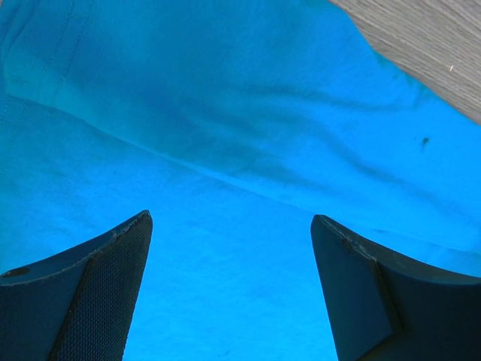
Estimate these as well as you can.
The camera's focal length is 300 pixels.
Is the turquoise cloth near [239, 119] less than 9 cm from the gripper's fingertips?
yes
